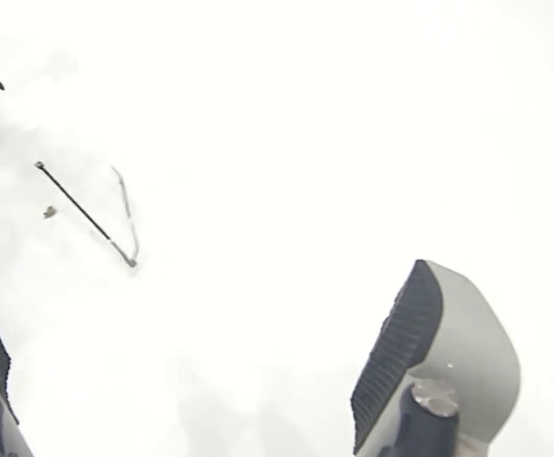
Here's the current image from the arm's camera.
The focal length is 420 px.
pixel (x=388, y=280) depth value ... 10 inches.
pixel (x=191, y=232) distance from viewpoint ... 12 inches.
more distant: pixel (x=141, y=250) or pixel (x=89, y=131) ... Pixel (x=89, y=131).
